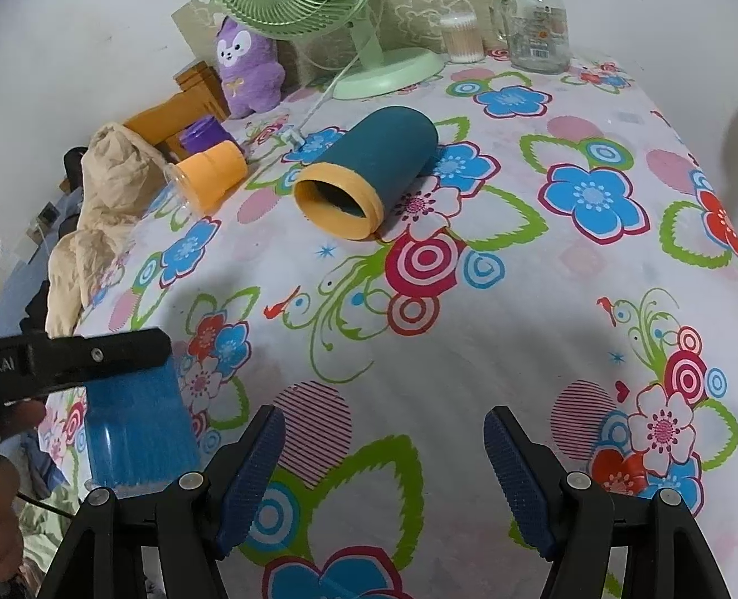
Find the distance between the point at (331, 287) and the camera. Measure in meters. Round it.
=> 0.22 m.
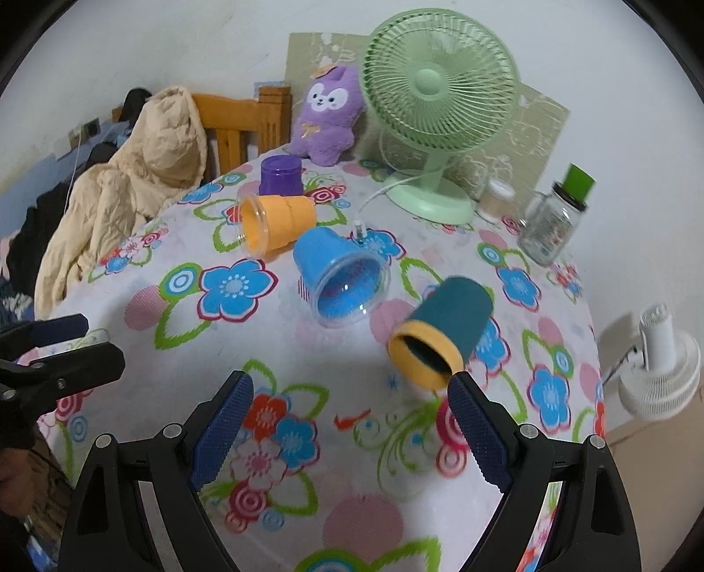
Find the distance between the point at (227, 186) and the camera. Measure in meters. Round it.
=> 0.40 m.
